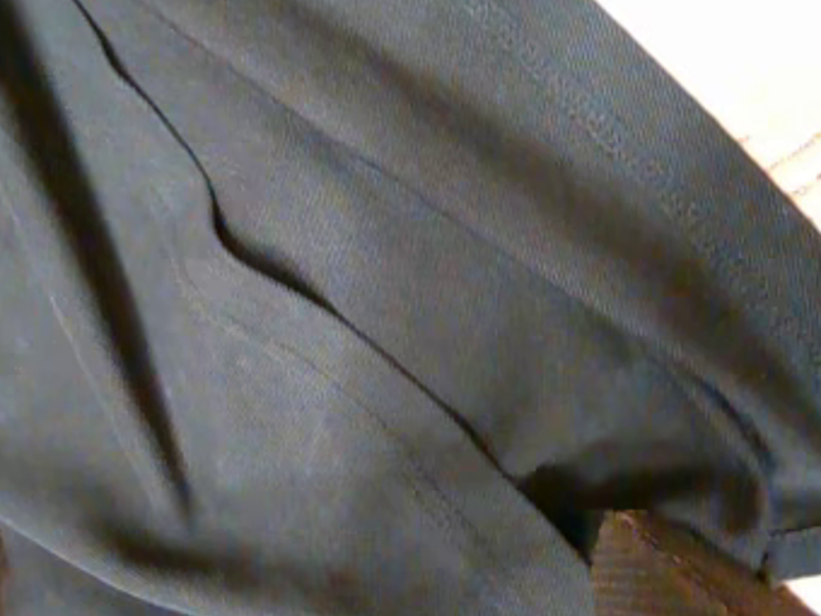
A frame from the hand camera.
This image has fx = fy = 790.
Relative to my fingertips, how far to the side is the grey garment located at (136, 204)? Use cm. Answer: That's 4.3 cm left.
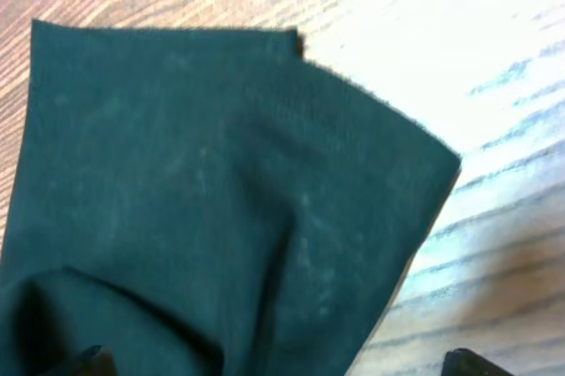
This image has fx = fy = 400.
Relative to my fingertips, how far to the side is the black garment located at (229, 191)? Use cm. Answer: That's 1.9 cm left.
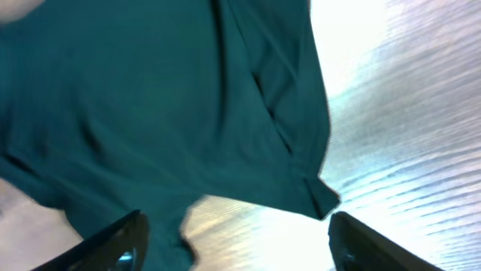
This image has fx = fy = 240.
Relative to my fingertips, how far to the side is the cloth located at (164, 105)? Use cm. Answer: That's 10.3 cm left.
